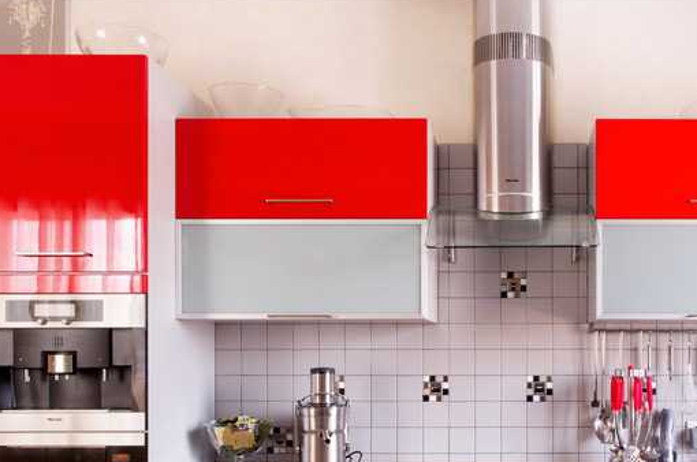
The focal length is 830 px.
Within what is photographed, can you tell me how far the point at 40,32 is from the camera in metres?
3.58

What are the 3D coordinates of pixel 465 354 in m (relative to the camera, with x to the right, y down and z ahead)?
(0.45, 0.48, 3.12)

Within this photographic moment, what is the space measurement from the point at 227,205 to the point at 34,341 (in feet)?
2.45

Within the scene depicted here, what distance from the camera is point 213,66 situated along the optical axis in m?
3.40

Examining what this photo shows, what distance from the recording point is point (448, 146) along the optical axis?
3179mm

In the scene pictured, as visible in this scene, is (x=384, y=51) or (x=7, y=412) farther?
(x=384, y=51)

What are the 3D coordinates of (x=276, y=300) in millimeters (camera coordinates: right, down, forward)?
(-236, 242, 2853)

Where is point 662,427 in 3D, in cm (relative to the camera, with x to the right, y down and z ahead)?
(113, 70, 281)

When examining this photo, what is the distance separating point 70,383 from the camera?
106 inches

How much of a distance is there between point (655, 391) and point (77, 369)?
2.03 meters

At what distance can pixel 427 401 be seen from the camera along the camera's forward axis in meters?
3.12

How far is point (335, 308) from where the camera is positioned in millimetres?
2822

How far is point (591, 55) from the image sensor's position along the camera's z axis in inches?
128

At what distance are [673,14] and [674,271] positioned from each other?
1.12 metres

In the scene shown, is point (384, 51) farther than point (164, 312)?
Yes

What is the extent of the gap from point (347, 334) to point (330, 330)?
7 centimetres

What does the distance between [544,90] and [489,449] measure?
1.34 metres

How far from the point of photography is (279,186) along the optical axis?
2.90 metres

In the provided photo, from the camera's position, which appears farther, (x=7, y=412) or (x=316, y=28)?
(x=316, y=28)

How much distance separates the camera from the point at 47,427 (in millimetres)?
2643

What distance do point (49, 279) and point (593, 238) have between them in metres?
1.76
